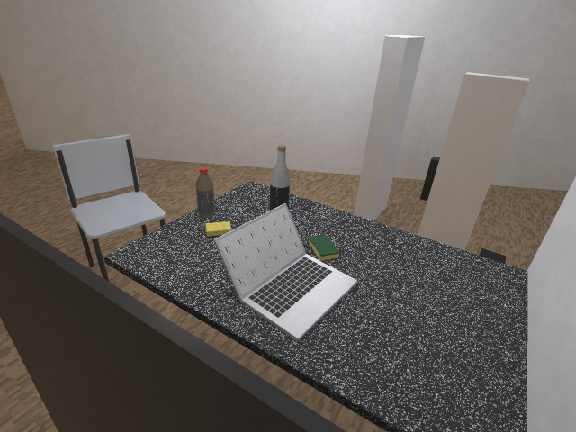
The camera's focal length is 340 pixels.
distance from camera to the bottle at (x=205, y=194)?
(A) 72.5 cm
(B) 129.9 cm
(C) 232.7 cm
Answer: (B) 129.9 cm
Would the sponge at (x=324, y=247) be more than 50 cm from the camera in this shot?
(A) Yes
(B) No
Answer: (A) Yes
In this picture, how far from the camera is the laptop at (x=280, y=274)?
(A) 105.8 cm
(B) 59.8 cm
Answer: (A) 105.8 cm
The spot at (x=231, y=250) is less than 200 cm from camera, true?
(A) Yes
(B) No
Answer: (A) Yes
Distance of the spot at (x=345, y=290) from camera < 43 cm?
(A) No
(B) Yes
Answer: (A) No
How far is the spot at (x=442, y=284) from where the picture was taken?
(A) 54.7 cm
(B) 107.5 cm
(C) 27.8 cm
Answer: (B) 107.5 cm
Please give distance of the laptop at (x=280, y=274) from the sponge at (x=324, y=247).
(A) 20.0 cm
(B) 41.7 cm
Answer: (A) 20.0 cm
Which is nearer to the camera, would you say: the spot at (x=239, y=239) or the spot at (x=550, y=374)?
(A) the spot at (x=239, y=239)
(B) the spot at (x=550, y=374)
Answer: (B) the spot at (x=550, y=374)
